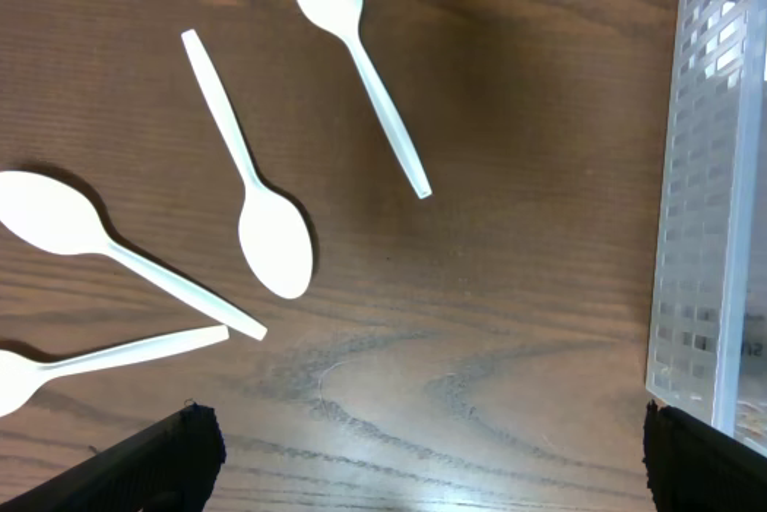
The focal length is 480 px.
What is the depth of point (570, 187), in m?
0.282
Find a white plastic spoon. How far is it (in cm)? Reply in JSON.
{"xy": [327, 21], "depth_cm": 27.8}
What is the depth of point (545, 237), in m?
0.281
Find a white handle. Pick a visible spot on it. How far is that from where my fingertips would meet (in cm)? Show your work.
Where the fingertips would meet: at (424, 432), depth: about 9.5 cm
White handle: at (176, 284), depth: about 27.4 cm
Ahead = object depth - fingertip depth = 27.4 - 9.5 = 17.9 cm
Right of the fingertips: about -14.6 cm
Down from the fingertips: about -2.2 cm
Straight-line distance = sqrt(ahead^2 + right^2 + down^2) = sqrt(17.9^2 + (-14.6)^2 + (-2.2)^2) = 23.2 cm
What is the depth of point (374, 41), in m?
0.280
